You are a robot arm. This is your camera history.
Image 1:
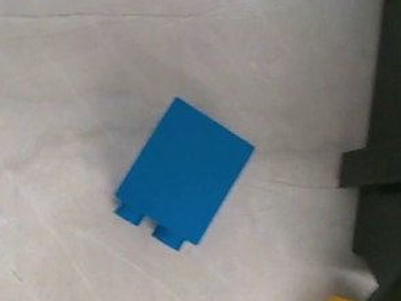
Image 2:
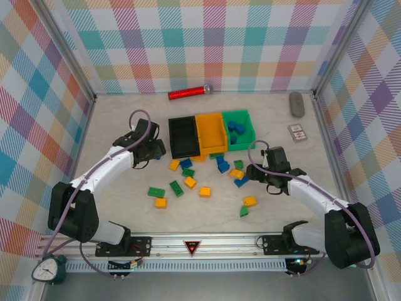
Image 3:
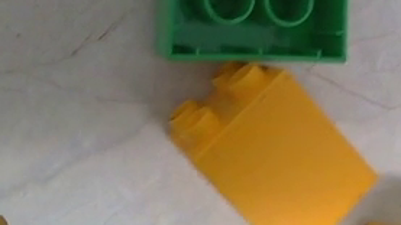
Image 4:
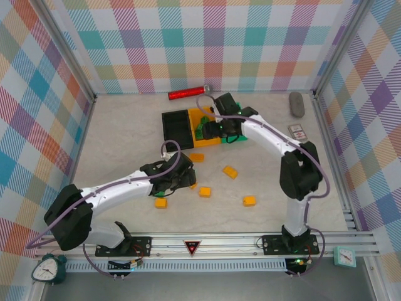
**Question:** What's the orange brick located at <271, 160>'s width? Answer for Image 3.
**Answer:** 31 mm

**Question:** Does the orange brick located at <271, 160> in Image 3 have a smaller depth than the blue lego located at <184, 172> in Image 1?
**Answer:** Yep

